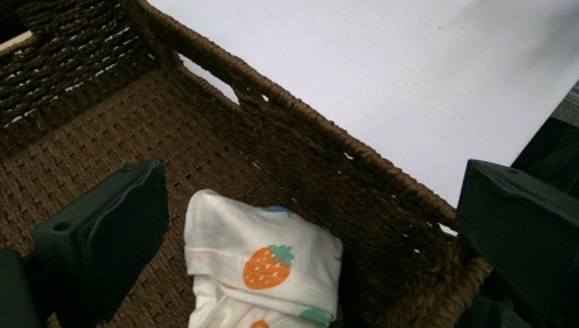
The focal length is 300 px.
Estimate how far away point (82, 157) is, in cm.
28.0
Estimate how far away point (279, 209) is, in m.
0.20
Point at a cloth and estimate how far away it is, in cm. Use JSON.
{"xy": [264, 257], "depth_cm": 16.4}
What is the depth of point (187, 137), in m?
0.28
